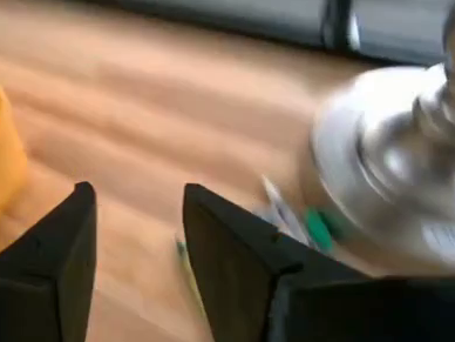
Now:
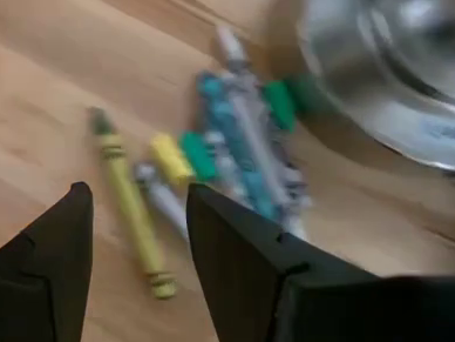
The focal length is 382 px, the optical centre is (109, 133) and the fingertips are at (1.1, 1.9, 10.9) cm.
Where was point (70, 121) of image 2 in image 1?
[159, 249]
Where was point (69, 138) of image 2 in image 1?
[157, 265]
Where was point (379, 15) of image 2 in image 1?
[370, 162]
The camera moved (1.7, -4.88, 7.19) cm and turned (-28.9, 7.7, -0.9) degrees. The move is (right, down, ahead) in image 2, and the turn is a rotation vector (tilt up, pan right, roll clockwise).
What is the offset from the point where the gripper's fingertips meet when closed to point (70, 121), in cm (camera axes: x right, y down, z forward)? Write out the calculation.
Same point in image 1: (159, 249)
Lens distortion: small
Corrected for the turn = (159, 249) rotated by (28.9, -7.7, 0.9) degrees = (106, 52)
Parallax in y = 52 − 121 = -69 px
Pixels from centre = 52 − 133 = -81 px
Depth = (focal length × move down − pixels from centre × move ahead) ÷ parallax = (382 × (-4.88) − (-81) × 7.19) ÷ (-69) = (-1864.16 − (-582.39)) ÷ (-69) = -1281.77 ÷ (-69) = 18.6 cm
Right of the camera = (x − centre x) × depth ÷ focal length = (70 − 109) × 18.6 ÷ 382 = -1.9 cm
Down from the camera = (y − centre y) × depth ÷ focal length = (121 − 133) × 18.6 ÷ 382 = -0.6 cm
Offset = (right, down, depth) − fingertips = (-1.9, -0.6, 18.6) − (1.1, 1.9, 10.9) = (-3.0, -2.5, 7.7) cm
Between the fingers? no
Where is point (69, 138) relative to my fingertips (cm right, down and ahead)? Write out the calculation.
Same point in image 1: (157, 265)
Lens distortion: small
Corrected for the turn = (157, 265) rotated by (28.9, -7.7, 0.9) degrees = (103, 67)
Parallax in y = 67 − 138 = -71 px
Pixels from centre = 67 − 133 = -66 px
Depth = (focal length × move down − pixels from centre × move ahead) ÷ parallax = (382 × (-4.88) − (-66) × 7.19) ÷ (-71) = (-1864.16 − (-474.54)) ÷ (-71) = -1389.62 ÷ (-71) = 19.6 cm
Right of the camera = (x − centre x) × depth ÷ focal length = (69 − 109) × 19.6 ÷ 382 = -2.1 cm
Down from the camera = (y − centre y) × depth ÷ focal length = (138 − 133) × 19.6 ÷ 382 = 0.3 cm
Offset = (right, down, depth) − fingertips = (-2.1, 0.3, 19.6) − (1.1, 1.9, 10.9) = (-3.2, -1.6, 8.7) cm
Between the fingers? no
